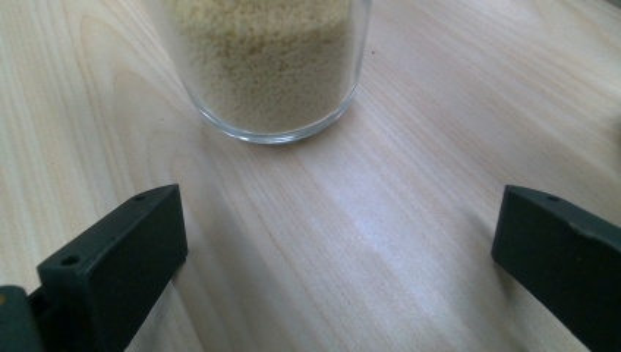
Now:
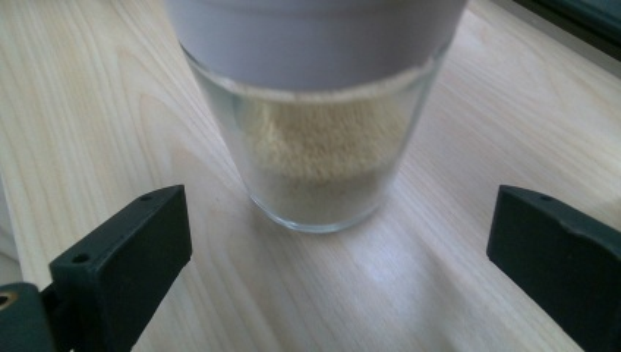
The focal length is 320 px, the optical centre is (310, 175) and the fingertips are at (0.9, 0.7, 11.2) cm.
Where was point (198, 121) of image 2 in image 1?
[146, 41]
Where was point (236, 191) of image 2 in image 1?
[184, 110]
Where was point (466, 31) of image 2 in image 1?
out of view
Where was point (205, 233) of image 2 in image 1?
[146, 154]
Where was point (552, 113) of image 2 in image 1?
[536, 35]
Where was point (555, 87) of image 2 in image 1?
[540, 10]
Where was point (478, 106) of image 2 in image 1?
[455, 28]
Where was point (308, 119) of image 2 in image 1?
out of view
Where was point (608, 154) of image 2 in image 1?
[595, 75]
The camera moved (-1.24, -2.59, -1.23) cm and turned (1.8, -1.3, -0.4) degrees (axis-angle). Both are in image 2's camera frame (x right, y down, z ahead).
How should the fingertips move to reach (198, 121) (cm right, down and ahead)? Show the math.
Same point in image 1: (146, 41)
Lens distortion: small
Without the rotation = (146, 41) rotated by (-1.8, 1.3, 0.4) degrees = (158, 53)
Shift in y = 53 − 121 = -68 px
Pixels from centre = 53 − 175 = -122 px
Depth = (focal length × move down − pixels from centre × move ahead) / shift = (320 × (-2.59) − (-122) × (-1.23)) / (-68) = (-828.8 − 150.06) / (-68) = -978.86 / (-68) = 14.4 cm
Right of the camera = (x − centre x) × depth / focal length = (198 − 310) × 14.4 / 320 = -5.0 cm
Down from the camera = (y − centre y) × depth / focal length = (121 − 175) × 14.4 / 320 = -2.4 cm
Offset = (right, down, depth) − fingertips = (-5.0, -2.4, 14.4) − (0.9, 0.7, 11.2) = (-5.9, -3.1, 3.2) cm
Is that point where the fingertips would close? no
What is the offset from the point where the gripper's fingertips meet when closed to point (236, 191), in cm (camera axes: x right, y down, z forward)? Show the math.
Same point in image 1: (184, 110)
Lens distortion: small
Without the rotation = (184, 110) rotated by (-1.8, 1.3, 0.4) degrees = (193, 120)
Shift in y = 120 − 191 = -71 px
Pixels from centre = 120 − 175 = -55 px
Depth = (focal length × move down − pixels from centre × move ahead) / shift = (320 × (-2.59) − (-55) × (-1.23)) / (-71) = (-828.8 − 67.65) / (-71) = -896.45 / (-71) = 12.6 cm
Right of the camera = (x − centre x) × depth / focal length = (236 − 310) × 12.6 / 320 = -2.9 cm
Down from the camera = (y − centre y) × depth / focal length = (191 − 175) × 12.6 / 320 = 0.6 cm
Offset = (right, down, depth) − fingertips = (-2.9, 0.6, 12.6) − (0.9, 0.7, 11.2) = (-3.8, -0.1, 1.4) cm
Is that point where the fingertips would close? maybe
